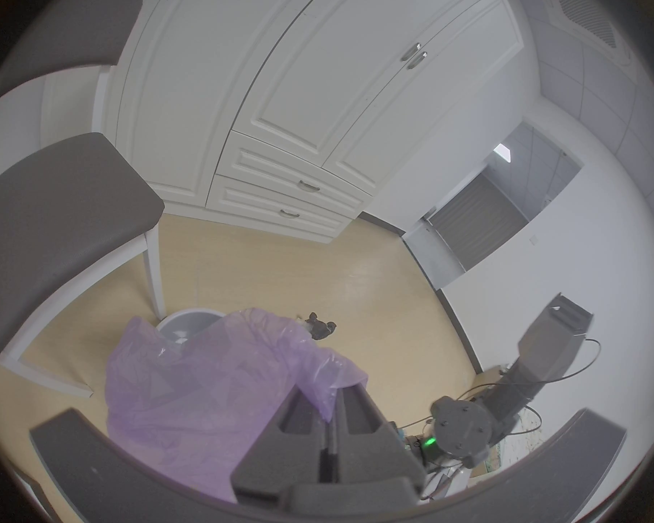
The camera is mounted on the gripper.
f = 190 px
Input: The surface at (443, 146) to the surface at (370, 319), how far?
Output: They're about 1.761 meters apart.
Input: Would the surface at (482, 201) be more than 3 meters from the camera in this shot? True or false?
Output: True.
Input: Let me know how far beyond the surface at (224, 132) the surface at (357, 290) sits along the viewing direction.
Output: I'd say 0.653 meters.
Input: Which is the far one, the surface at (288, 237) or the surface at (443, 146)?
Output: Farther: the surface at (443, 146)
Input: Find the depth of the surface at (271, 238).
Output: I'd say 0.985 meters.
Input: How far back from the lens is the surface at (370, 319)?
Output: Its depth is about 1.068 meters.
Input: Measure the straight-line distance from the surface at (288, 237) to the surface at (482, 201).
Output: It comes to 6.299 meters.
